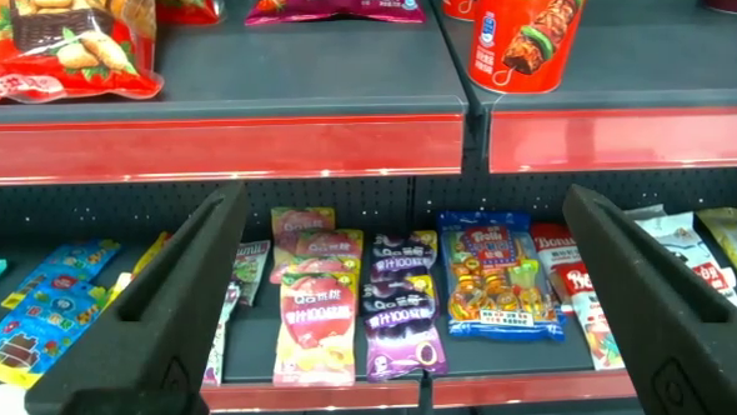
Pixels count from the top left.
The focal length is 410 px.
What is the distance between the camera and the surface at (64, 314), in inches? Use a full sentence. The depth of the surface at (64, 314) is 24.6in.
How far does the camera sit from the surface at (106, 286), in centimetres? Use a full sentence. The range from the camera to the surface at (106, 286) is 67.4cm.
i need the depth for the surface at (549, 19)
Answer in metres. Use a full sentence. The depth of the surface at (549, 19) is 0.239m.
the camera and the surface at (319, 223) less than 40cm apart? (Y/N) N
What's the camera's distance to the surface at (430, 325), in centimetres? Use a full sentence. The z-distance from the camera to the surface at (430, 325) is 58.7cm.
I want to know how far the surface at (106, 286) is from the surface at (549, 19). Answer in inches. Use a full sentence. The straight-line distance between the surface at (106, 286) and the surface at (549, 19) is 28.9in.
